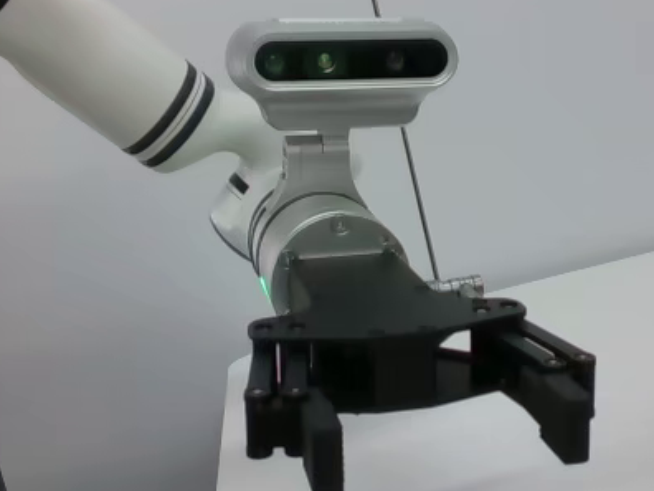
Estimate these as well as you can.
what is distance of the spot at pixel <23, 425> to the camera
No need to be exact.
90 cm
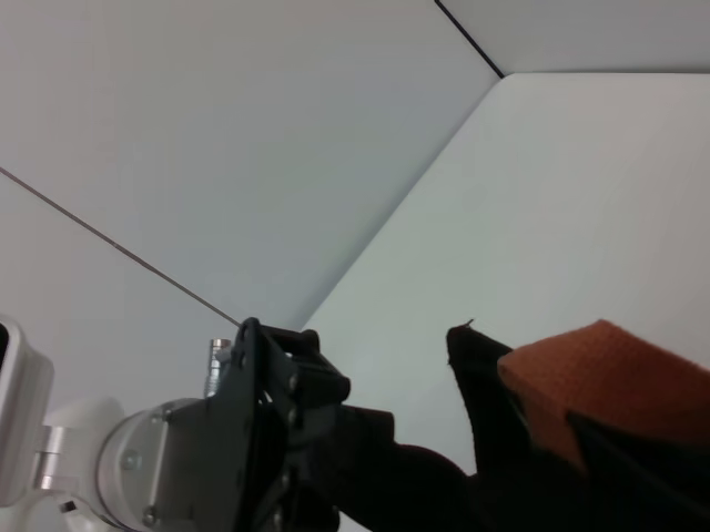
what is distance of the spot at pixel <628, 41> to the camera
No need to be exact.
57 cm
